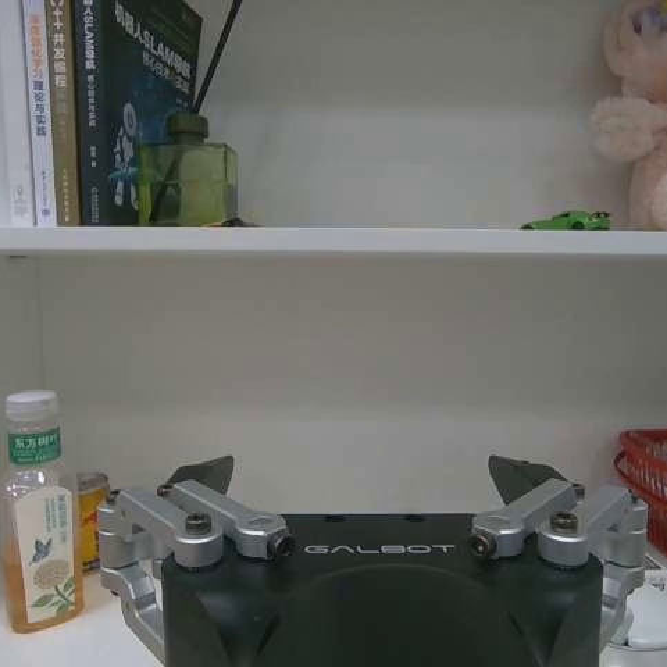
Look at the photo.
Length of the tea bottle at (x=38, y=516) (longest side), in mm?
around 208 mm
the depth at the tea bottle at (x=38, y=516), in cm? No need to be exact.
Depth: 46 cm.
